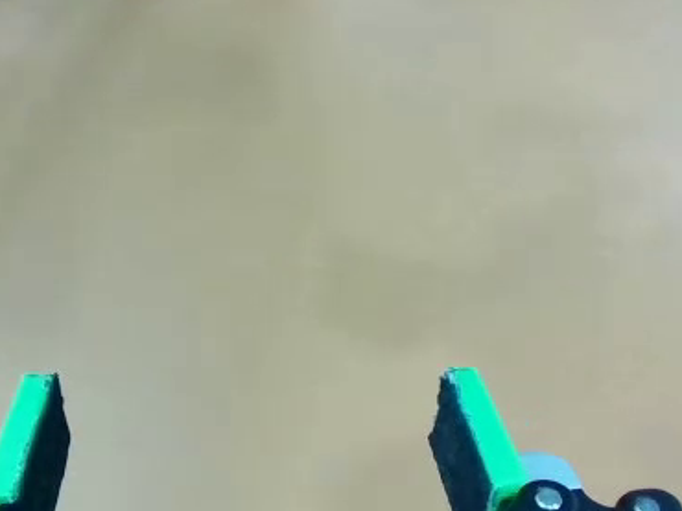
If I'm looking through this camera, how far away is point 559,257? [millimeters] Leave out the unit.
Answer:
344
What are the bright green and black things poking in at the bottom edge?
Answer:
Gripper fingers
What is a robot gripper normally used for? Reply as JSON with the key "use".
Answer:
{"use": "grasping and holding objects"}
Find the depth of the spot located at 281,144. [millimeters] Leave out the unit.
Answer:
336
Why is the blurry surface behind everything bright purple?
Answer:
It isn't purple, it's a beige-tan colour.
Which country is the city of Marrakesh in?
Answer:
Marrakesh is in Morocco.
Tell me how far it is between point 190,126 and the spot located at 281,144. [millimeters] Leave out the unit.
Answer:
48
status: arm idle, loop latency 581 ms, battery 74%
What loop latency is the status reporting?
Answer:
The reported loop latency is 581 ms.
